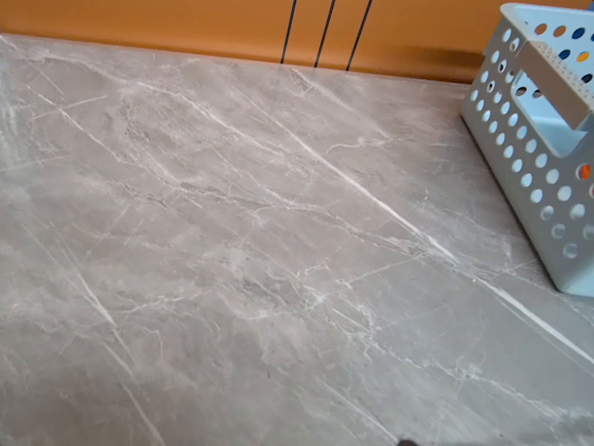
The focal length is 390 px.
### Does pixel (567, 32) sit beyond the 200 mm mark from the camera? (Y/N)
Y

### Distance of pixel (22, 253) from the lens? No need to be exact.
Around 197 mm

### Which of pixel (77, 441) or pixel (160, 311) is the shorter distance from the camera?
Pixel (77, 441)

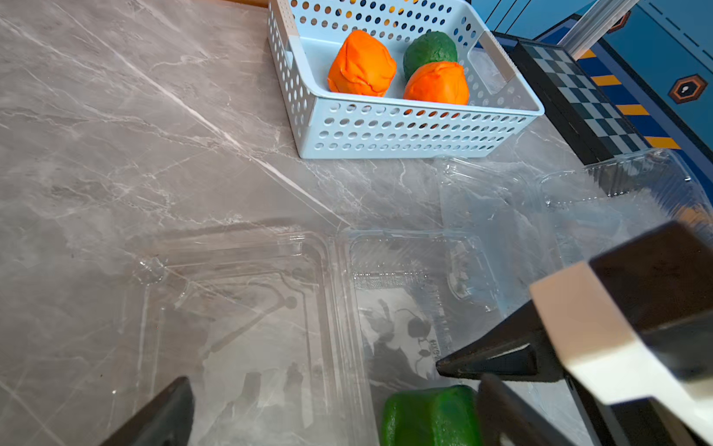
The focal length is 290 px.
### Does pixel (70, 133) sit beyond the 460 mm mark from the camera? (Y/N)
N

### Distance of pixel (109, 365) from the lens? No need to be exact.
Around 164 mm

### Which of pixel (223, 403) or pixel (283, 136) is the shorter distance from the camera?
Pixel (223, 403)

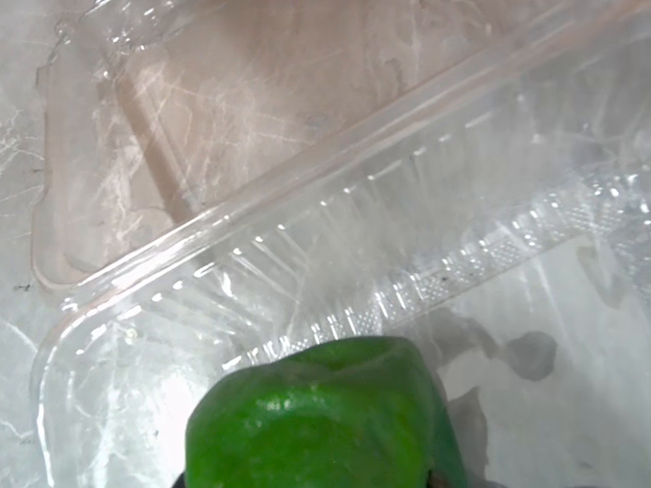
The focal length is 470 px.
### Does pixel (330, 408) sit beyond the 60 mm mark from the camera? (Y/N)
Y

### Distance of pixel (156, 122) from the lens? No need to be exact.
Around 192 mm

### Which of pixel (353, 484) or pixel (476, 297) is the shorter distance from the camera?
Pixel (353, 484)

